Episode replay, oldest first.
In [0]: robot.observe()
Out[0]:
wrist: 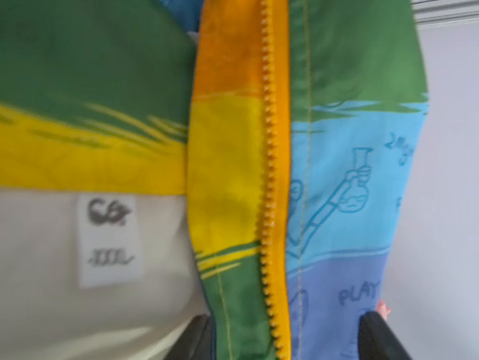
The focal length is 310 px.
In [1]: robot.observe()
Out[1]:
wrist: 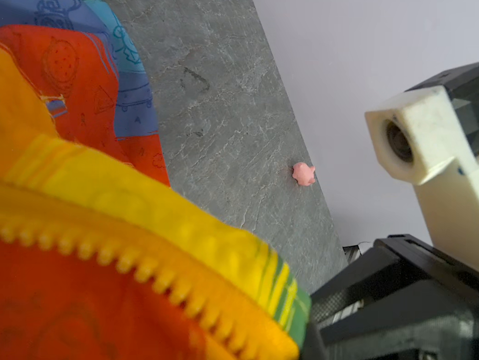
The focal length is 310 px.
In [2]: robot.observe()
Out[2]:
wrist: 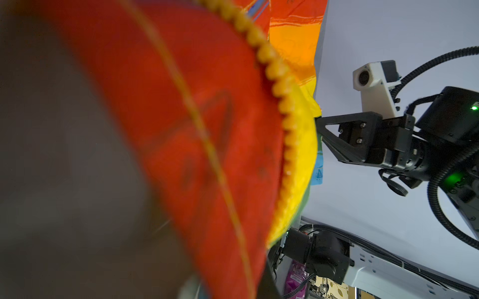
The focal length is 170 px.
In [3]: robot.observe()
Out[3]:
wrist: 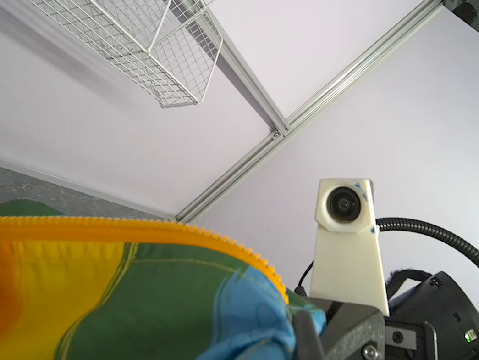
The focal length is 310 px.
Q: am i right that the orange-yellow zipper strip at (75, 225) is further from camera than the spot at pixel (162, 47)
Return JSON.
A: {"value": false}
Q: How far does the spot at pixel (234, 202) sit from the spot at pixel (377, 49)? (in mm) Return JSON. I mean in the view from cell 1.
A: {"value_mm": 358}
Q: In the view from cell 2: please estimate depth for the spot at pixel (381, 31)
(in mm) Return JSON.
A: {"value_mm": 407}
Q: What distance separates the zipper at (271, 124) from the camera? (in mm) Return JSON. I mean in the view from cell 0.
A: {"value_mm": 85}
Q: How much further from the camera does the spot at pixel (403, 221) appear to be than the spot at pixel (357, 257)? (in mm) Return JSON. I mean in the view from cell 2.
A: {"value_mm": 255}
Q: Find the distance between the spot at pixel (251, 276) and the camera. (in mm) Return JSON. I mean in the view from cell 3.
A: {"value_mm": 90}
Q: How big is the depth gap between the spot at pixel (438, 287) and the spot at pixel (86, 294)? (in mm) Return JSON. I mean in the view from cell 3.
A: {"value_mm": 102}
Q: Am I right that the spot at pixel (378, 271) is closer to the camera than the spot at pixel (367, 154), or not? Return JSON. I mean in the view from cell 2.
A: {"value": false}
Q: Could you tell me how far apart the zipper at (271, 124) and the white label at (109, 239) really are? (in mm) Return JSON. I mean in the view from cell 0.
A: {"value_mm": 49}
